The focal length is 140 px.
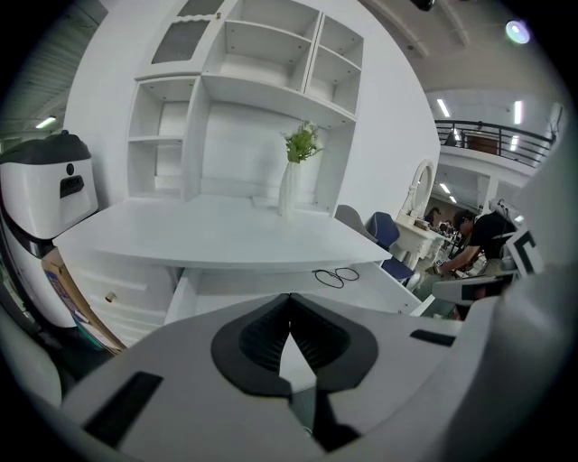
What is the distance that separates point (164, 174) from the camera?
1.795 feet

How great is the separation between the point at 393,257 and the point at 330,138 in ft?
4.061

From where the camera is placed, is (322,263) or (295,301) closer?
(295,301)

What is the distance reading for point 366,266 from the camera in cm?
43.8

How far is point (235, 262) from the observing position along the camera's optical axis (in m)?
0.219

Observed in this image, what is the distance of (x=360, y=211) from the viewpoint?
1060 millimetres

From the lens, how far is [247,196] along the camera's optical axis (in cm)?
72.7

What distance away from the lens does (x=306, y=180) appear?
80.5cm

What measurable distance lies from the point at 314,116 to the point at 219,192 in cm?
63.5

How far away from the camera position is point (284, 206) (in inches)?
20.08

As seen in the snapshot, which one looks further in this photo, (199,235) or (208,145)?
(208,145)

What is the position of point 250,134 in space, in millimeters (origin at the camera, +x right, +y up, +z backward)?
(-190, 495, -613)

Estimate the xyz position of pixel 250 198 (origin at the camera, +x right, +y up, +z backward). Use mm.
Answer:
(-203, 179, -732)

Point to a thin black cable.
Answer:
(335,275)

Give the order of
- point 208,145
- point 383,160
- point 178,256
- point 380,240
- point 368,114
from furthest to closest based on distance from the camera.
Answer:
point 380,240 > point 383,160 > point 368,114 > point 208,145 > point 178,256

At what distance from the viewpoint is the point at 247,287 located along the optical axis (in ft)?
1.054

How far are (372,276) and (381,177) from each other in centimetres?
97.8

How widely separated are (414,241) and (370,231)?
1.596 feet
